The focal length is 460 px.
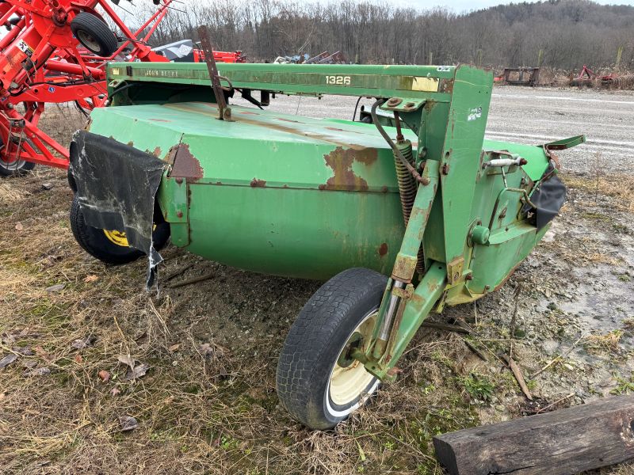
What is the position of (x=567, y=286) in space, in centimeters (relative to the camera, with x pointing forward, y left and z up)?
(355, -191, -38)

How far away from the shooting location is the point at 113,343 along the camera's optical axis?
2795 millimetres

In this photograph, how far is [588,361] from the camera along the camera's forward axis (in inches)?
109

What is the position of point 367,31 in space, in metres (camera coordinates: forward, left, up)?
(32.34, -3.50, 14.37)

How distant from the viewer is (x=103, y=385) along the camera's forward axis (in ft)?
8.18

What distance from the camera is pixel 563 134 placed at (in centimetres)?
866

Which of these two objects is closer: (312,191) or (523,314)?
(312,191)

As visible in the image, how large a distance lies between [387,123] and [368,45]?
29.8 meters

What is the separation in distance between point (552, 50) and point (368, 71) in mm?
27250

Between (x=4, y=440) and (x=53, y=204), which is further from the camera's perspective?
(x=53, y=204)

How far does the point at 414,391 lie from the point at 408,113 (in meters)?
1.44

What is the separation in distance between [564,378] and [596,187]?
389 centimetres

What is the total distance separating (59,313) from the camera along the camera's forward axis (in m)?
3.12

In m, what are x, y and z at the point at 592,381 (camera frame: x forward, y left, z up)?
(2.61, -1.54, -0.81)

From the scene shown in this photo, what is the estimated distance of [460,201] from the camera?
6.93ft

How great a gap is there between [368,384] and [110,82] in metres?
2.84

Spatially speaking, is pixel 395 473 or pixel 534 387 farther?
pixel 534 387

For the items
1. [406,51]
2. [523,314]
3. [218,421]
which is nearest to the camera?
[218,421]

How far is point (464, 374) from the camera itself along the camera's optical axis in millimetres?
2615

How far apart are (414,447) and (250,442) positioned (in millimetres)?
757

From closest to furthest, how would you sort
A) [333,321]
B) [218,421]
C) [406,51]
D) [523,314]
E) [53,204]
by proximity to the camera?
1. [333,321]
2. [218,421]
3. [523,314]
4. [53,204]
5. [406,51]

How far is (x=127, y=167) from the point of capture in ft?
7.48

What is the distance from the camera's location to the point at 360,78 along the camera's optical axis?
79.3 inches
